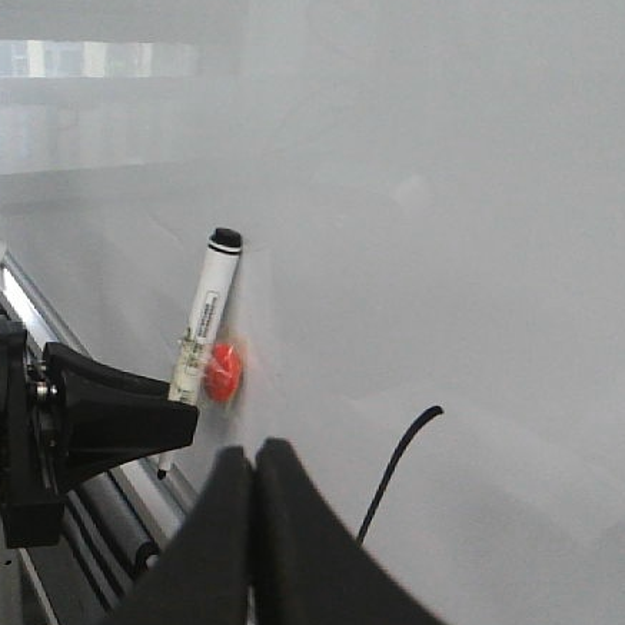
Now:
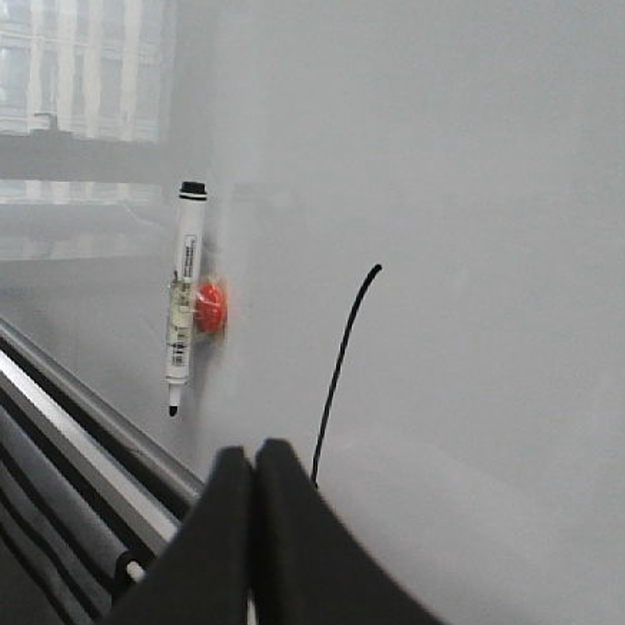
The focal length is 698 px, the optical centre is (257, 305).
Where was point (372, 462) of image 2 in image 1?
hidden
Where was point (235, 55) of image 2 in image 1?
[264, 73]
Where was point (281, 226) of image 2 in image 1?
[312, 309]
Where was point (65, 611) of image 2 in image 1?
[84, 571]
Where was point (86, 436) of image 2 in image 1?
hidden
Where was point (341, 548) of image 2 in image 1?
on the gripper
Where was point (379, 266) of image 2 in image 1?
[431, 416]
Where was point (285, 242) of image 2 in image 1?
[316, 329]
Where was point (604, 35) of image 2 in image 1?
out of view
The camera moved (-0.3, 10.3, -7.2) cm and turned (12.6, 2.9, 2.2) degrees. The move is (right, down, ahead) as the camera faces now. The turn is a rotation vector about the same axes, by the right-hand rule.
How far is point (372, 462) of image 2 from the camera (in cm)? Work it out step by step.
In image 1: hidden, so can't triangulate
Depth by eye: about 31.3 cm
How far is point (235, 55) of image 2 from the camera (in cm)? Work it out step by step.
In image 1: (264, 73)
Lens distortion: small
Without the rotation = (264, 73) rotated by (-12.6, -2.9, -2.2) degrees = (223, 235)
Disparity in y = 235 - 55 = 180 px
Pixels from centre = 235 - 305 = -70 px
Depth = (focal length * move down - pixels from centre * move ahead) / disparity = (698 * 10.3 - (-70) * (-7.2)) / 180 = (7189.4 - 504) / 180 = 6685.4 / 180 = 37.1 cm
